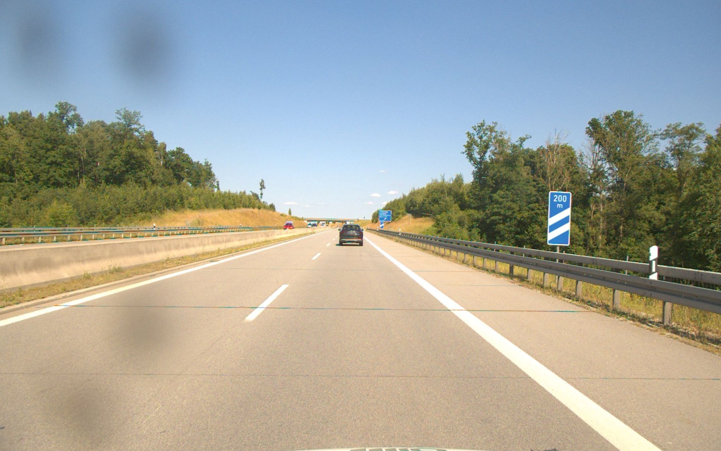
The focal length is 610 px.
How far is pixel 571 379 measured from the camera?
6.27m

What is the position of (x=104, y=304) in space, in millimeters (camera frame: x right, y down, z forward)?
(-4854, 1425, 11562)

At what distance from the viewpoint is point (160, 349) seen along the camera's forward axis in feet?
24.5

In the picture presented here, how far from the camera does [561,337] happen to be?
8561mm

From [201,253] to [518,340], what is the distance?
2205 centimetres

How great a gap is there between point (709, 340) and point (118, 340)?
8055mm

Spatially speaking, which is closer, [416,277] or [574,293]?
[574,293]

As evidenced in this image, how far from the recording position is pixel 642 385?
598 cm

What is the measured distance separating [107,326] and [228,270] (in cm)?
1094

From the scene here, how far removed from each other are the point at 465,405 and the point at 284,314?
18.5 feet

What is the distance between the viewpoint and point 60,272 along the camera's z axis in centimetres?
1472

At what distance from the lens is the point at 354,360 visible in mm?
7017

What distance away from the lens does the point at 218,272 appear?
19.0 meters

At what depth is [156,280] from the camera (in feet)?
54.3

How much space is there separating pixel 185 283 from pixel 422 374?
1062cm

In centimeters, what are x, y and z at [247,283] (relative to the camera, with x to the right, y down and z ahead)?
(-292, 144, 1576)

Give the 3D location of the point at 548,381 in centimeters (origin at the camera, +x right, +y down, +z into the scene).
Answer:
(190, 150, 611)

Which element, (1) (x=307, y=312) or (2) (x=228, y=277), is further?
(2) (x=228, y=277)

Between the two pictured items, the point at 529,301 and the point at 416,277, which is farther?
the point at 416,277

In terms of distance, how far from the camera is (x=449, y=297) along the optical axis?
13.2m

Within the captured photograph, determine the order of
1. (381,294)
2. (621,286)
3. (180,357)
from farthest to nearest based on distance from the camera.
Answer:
1. (381,294)
2. (621,286)
3. (180,357)

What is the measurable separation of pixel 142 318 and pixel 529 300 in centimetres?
761

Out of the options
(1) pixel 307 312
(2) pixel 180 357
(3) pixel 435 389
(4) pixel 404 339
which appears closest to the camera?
(3) pixel 435 389
